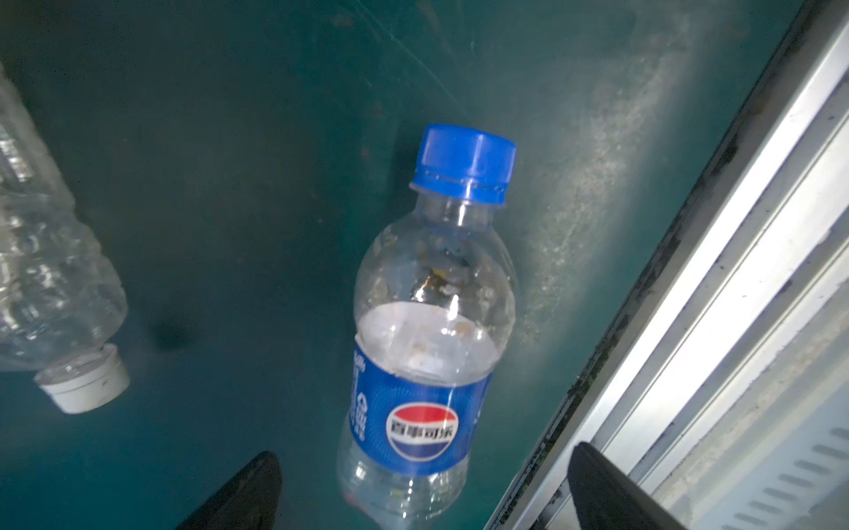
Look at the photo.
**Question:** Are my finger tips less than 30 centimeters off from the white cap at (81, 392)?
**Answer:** Yes.

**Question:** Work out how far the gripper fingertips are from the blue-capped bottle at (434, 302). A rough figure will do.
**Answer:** Approx. 2 inches.

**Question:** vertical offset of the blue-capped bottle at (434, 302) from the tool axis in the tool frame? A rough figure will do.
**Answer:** 2 inches up.

